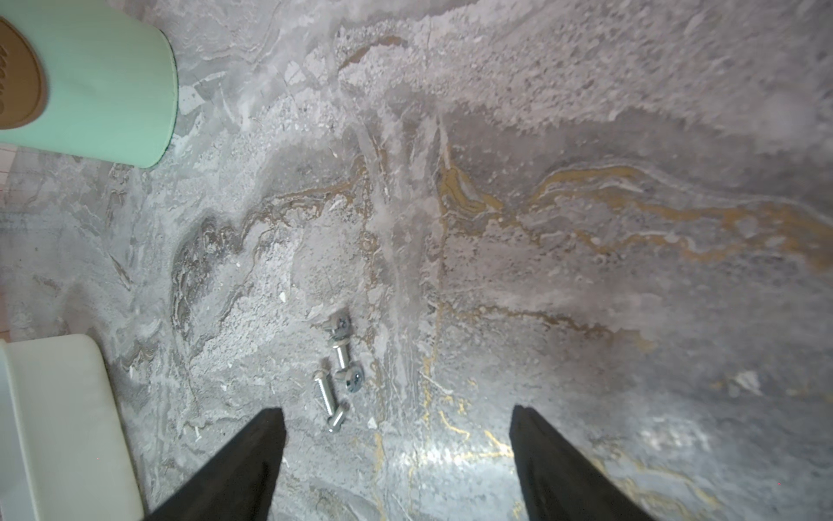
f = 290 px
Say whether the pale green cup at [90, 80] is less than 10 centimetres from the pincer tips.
Nope.
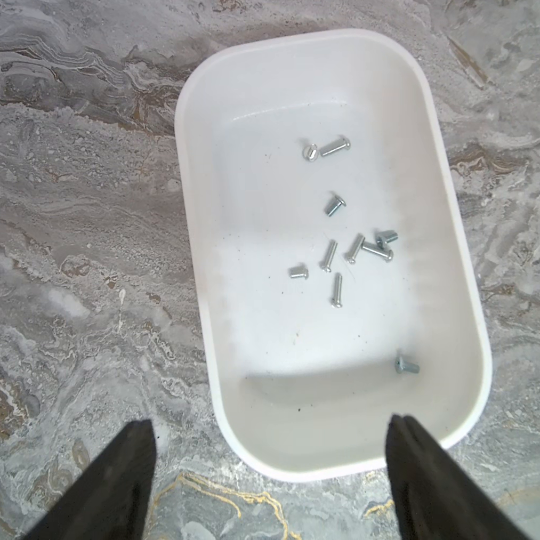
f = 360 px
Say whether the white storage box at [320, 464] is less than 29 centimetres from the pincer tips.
Yep.
